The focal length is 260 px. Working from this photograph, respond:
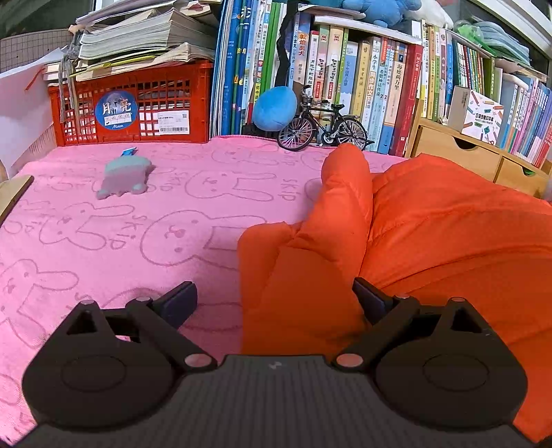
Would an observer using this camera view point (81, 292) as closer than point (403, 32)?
Yes

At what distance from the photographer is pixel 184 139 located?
398 millimetres

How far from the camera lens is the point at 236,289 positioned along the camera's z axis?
163mm

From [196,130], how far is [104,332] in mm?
386

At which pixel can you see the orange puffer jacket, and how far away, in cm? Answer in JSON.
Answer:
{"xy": [431, 234], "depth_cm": 12.9}

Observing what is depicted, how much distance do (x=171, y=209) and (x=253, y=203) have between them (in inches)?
3.17

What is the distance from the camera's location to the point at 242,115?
1.299ft

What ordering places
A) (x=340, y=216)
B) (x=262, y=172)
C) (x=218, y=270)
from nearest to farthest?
(x=340, y=216), (x=218, y=270), (x=262, y=172)

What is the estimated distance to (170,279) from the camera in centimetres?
16.2

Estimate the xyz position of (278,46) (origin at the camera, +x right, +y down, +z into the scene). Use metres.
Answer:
(0.005, -0.281, 0.339)

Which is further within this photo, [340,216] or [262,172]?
[262,172]

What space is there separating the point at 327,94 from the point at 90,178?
39.4cm

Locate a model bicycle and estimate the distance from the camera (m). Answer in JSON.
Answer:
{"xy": [322, 129], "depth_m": 0.413}

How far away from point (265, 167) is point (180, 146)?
0.15m

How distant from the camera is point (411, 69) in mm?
342

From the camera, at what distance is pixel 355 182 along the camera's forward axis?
5.91 inches

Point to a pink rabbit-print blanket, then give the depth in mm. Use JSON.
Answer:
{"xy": [104, 224], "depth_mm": 201}

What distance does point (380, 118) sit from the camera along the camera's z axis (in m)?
0.42

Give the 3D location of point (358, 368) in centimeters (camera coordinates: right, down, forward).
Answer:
(2.1, 3.7, 5.5)

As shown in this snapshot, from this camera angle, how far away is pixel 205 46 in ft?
1.14

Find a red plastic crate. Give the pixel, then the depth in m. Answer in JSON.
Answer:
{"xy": [131, 103], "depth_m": 0.363}

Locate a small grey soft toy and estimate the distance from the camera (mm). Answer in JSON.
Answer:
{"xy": [121, 177], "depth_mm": 257}
